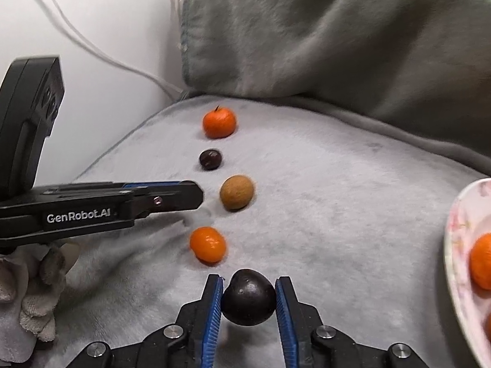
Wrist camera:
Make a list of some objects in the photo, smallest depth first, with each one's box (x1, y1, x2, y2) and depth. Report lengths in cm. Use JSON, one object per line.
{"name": "brown round fruit", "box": [220, 175, 254, 211], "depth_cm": 20.1}
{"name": "brown round fruit", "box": [202, 106, 237, 139], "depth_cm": 28.0}

